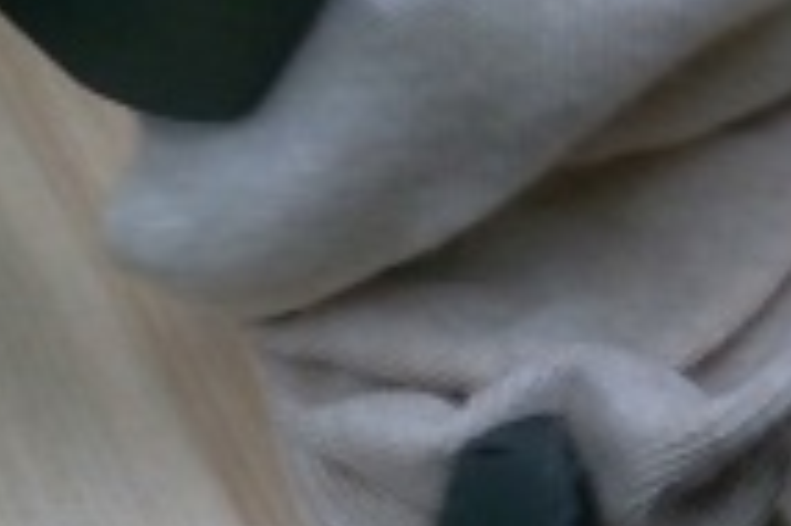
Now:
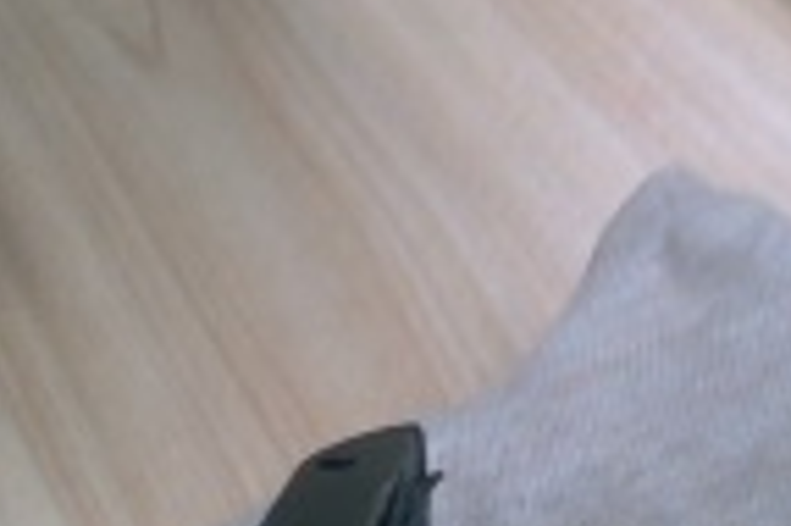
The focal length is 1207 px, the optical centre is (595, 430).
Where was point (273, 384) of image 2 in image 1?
hidden
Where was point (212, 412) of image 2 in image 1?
hidden
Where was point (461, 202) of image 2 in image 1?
out of view
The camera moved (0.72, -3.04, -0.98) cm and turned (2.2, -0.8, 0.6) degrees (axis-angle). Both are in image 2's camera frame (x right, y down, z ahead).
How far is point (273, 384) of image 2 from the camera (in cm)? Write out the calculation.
Same point in image 1: hidden, so can't triangulate
Depth by eye ≈ 16.1 cm
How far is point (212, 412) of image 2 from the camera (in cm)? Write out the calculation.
Same point in image 1: hidden, so can't triangulate
Depth by eye ≈ 16.0 cm
